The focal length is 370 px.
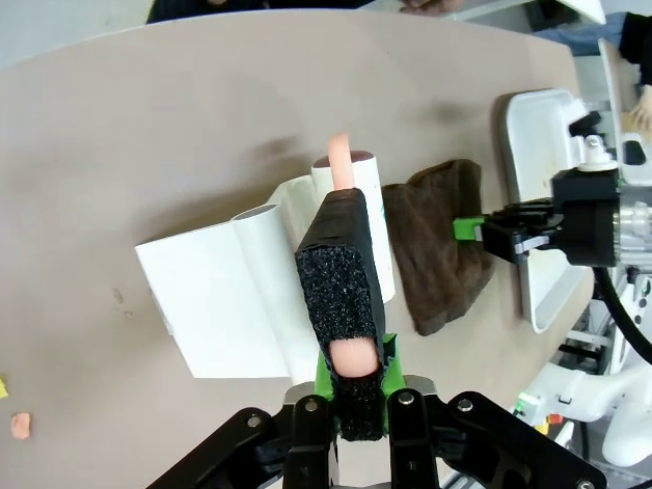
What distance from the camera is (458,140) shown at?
15.93 inches

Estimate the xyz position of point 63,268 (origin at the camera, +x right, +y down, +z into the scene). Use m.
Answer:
(-0.166, 0.013, 0.197)

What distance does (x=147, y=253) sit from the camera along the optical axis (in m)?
0.222

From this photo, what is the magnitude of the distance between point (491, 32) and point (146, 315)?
21.61 inches

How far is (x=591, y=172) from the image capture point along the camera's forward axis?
0.236 metres

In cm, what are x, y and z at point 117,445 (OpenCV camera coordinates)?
(-15.4, 14.5, 21.7)

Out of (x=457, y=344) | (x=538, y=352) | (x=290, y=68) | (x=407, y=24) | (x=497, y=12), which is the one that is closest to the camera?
(x=290, y=68)

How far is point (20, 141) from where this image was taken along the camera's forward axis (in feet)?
0.567

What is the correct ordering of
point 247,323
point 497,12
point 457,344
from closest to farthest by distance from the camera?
1. point 247,323
2. point 457,344
3. point 497,12

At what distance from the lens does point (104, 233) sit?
0.696ft

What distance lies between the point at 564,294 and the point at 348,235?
664 millimetres

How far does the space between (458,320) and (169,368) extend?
0.331 metres

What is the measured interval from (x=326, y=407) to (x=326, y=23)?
310 mm

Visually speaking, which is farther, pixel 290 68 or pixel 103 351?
pixel 290 68

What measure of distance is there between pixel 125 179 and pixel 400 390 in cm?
20.8

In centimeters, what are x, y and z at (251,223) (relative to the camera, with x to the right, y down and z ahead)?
(-3.5, -1.0, 17.5)

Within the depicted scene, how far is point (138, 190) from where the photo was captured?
0.731 feet

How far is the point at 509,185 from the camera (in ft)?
1.559

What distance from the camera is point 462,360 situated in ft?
1.462

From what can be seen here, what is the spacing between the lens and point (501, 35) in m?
0.465

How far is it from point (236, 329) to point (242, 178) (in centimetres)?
11.0

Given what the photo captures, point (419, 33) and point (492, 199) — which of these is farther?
point (492, 199)

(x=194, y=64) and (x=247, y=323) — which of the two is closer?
(x=247, y=323)
